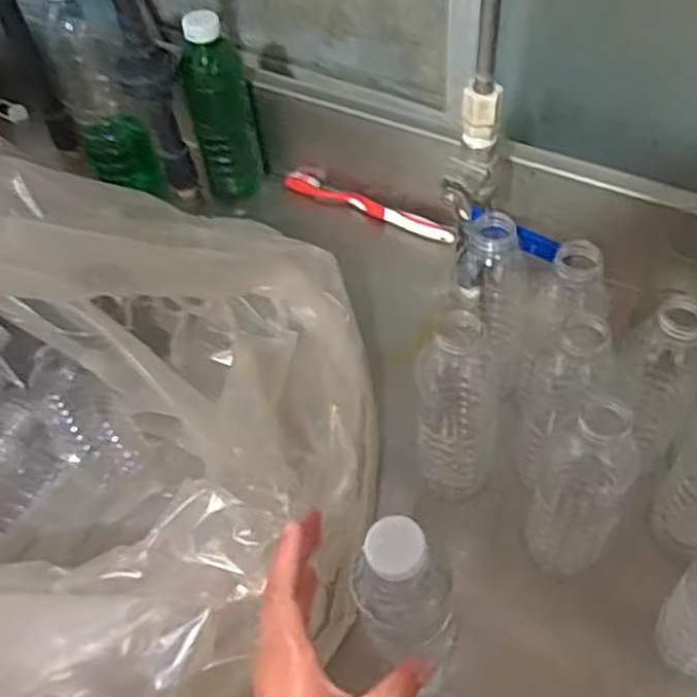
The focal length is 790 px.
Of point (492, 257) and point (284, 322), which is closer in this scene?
point (492, 257)

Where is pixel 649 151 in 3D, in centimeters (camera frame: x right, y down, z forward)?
(25.9, -16.9, 67.5)

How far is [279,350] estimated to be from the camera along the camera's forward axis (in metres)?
0.64

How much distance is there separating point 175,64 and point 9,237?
0.32 metres

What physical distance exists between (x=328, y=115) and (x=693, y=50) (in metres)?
0.33

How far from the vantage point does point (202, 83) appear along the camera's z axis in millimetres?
729

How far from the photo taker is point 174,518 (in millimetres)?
473

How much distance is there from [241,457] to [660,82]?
1.525 ft

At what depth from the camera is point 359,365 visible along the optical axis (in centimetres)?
61.6

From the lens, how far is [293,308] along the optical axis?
67.3 cm

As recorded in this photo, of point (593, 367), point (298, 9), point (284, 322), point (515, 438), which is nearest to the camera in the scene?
point (593, 367)

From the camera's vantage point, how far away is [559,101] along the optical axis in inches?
27.81

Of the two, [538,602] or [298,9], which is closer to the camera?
[538,602]

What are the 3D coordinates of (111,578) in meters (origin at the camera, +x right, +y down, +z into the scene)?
(-0.137, 0.134, 0.465)

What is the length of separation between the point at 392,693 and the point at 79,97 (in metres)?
0.64

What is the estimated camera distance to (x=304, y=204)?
0.83 m

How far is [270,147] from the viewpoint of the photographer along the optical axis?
819mm

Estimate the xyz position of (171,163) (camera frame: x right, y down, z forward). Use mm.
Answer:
(-170, -177, 792)

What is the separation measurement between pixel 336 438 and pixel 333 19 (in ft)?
1.58

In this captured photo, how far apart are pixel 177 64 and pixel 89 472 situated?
372mm

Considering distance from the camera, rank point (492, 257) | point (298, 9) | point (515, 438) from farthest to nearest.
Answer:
point (298, 9)
point (515, 438)
point (492, 257)

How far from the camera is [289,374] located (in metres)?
0.63

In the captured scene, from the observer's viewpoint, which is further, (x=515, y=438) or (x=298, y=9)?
(x=298, y=9)
